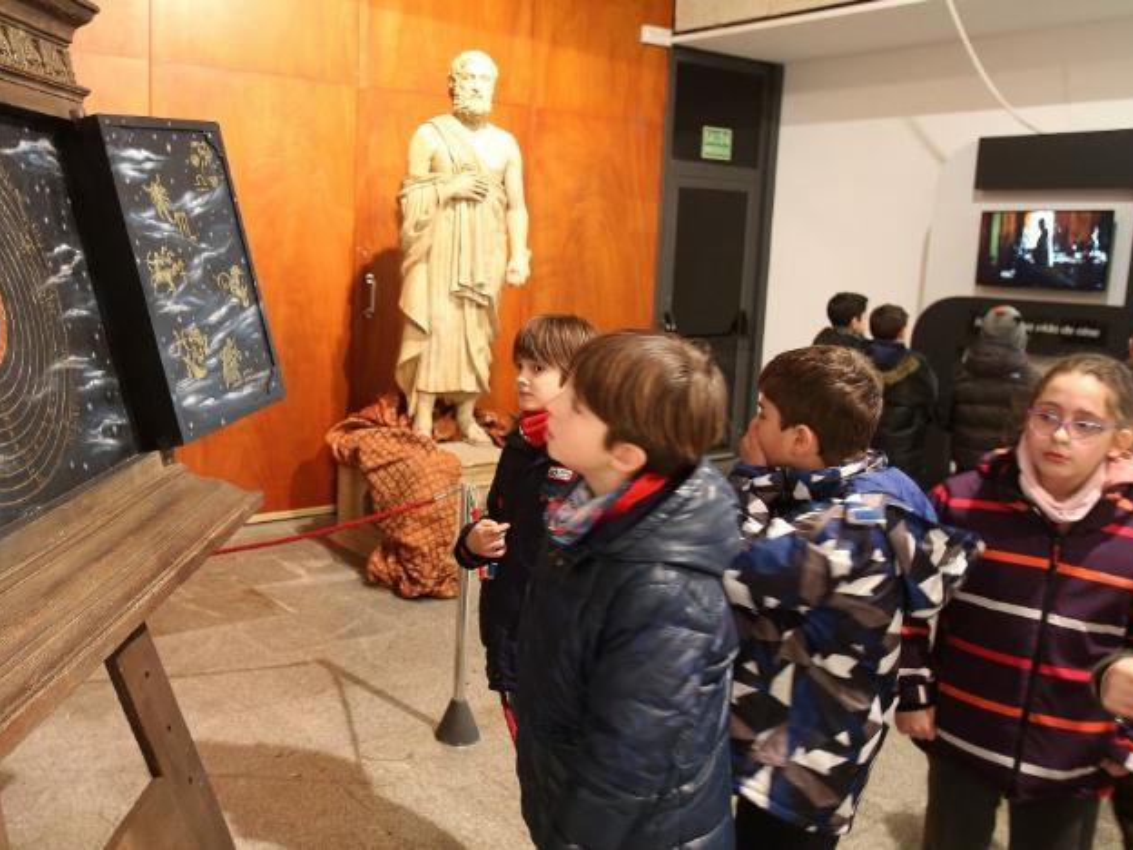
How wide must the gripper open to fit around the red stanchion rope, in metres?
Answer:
0.03 metres.
